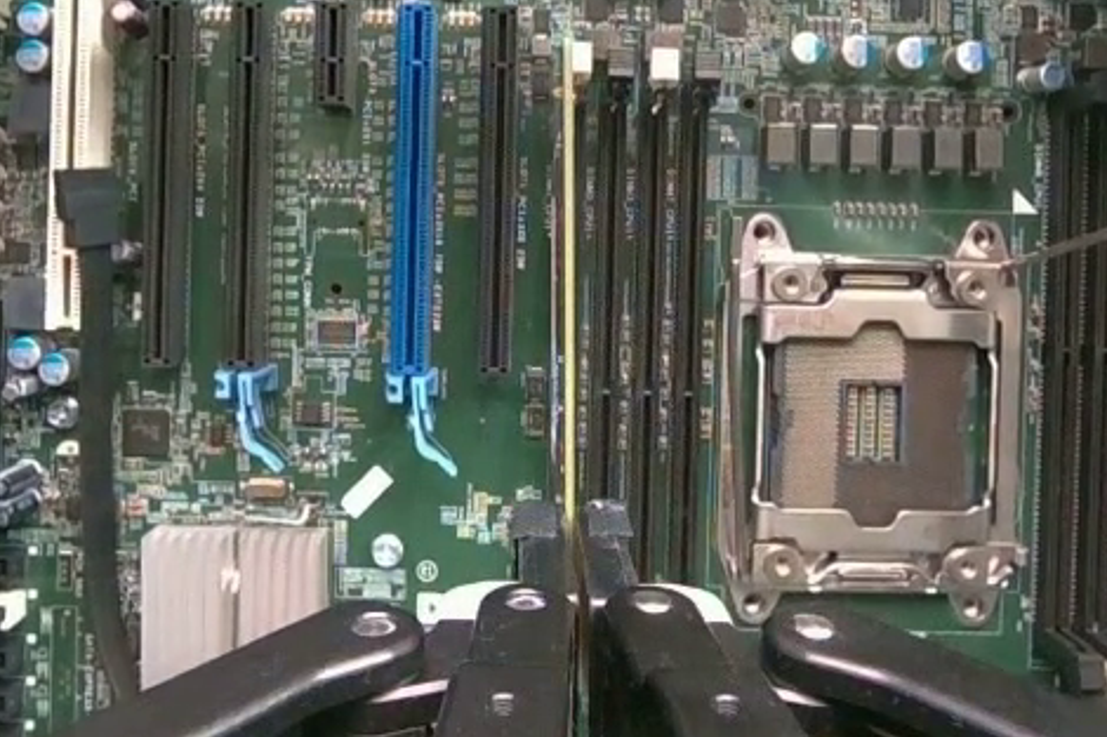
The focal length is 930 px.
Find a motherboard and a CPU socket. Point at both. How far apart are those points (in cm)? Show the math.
Motherboard: pixel (415, 271), depth ≈ 22.3 cm
CPU socket: pixel (872, 370), depth ≈ 23.1 cm
Offset across the image ≈ 11.6 cm
Depth offset = 23.1 − 22.3 = 0.8 cm
Total distance = √(offset across the image² + depth offset²) = √(11.6² + 0.8²) = 11.6 cm
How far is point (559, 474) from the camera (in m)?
0.229
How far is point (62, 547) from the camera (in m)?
0.234
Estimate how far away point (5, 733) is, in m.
0.231
